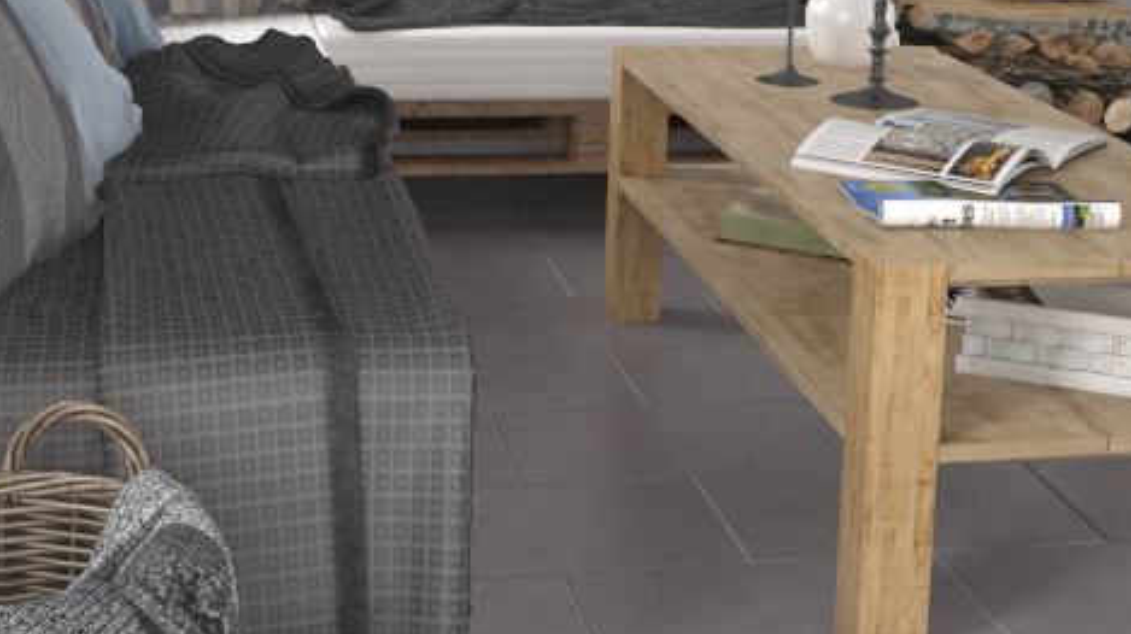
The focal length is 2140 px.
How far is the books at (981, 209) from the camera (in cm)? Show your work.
Endpoints: (856, 204), (1121, 208)
Real size ≈ 33.6 cm
Size in pixels = √((1121 - 856)² + (208 - 204)²) = 265 px
Distance = focal length · real size / size in pixels = 2140 · 33.6 / 265 = 271.3 cm
